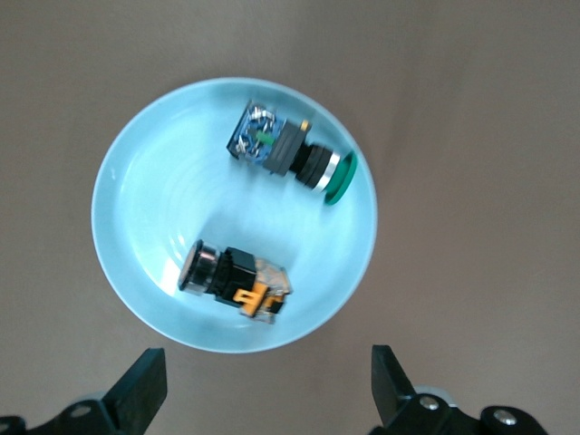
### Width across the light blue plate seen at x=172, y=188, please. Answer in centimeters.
18 centimeters.

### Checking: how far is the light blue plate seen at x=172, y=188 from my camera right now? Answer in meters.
0.24 meters.

